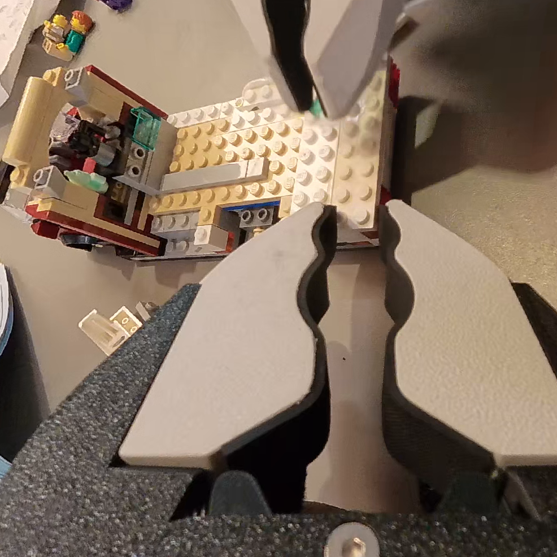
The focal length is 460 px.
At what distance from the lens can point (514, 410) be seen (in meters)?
0.066

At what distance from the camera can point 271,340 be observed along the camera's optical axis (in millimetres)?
84

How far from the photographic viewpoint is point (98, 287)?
0.253 meters

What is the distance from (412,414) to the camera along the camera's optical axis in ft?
0.223

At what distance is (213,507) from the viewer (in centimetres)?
6.2

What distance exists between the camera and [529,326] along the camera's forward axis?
0.255 ft

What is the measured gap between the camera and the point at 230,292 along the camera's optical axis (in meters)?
0.096

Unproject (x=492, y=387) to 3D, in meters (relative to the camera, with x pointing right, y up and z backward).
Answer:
(0.035, -0.017, -0.069)

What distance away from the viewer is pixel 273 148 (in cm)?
17.2

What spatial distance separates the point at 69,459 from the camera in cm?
7.1
